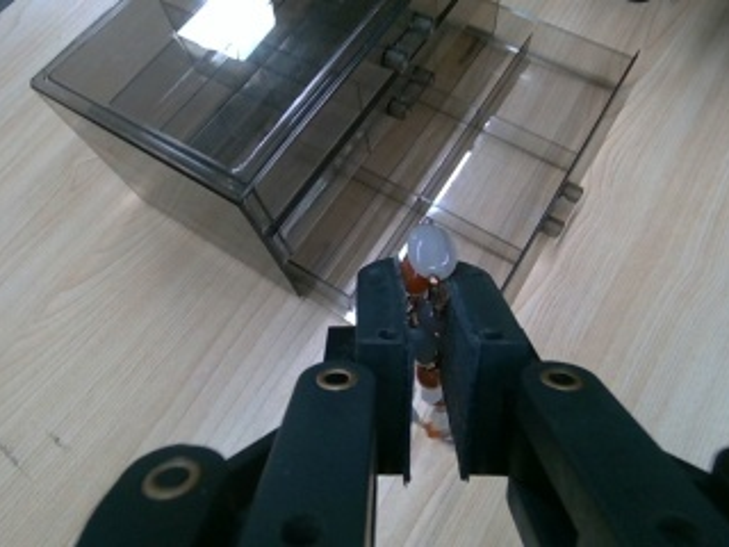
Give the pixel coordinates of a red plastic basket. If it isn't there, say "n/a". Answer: n/a
Compute the depth of the drawer located at (479, 172) in camera coordinates. In cm, please. A rough figure will do. If it isn't there, say "n/a". Answer: about 30 centimeters
is there a small beaded trinket here Answer: yes
